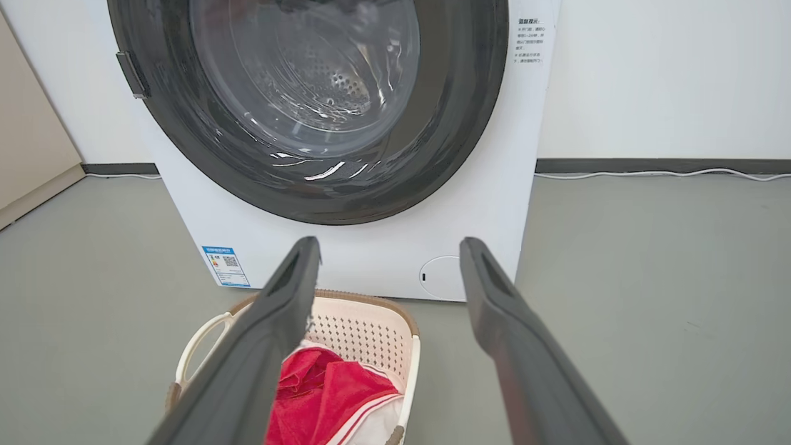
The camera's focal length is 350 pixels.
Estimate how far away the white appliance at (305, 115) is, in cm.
54.0
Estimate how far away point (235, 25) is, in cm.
50.1
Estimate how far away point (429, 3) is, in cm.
40.7
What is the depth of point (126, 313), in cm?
77.4
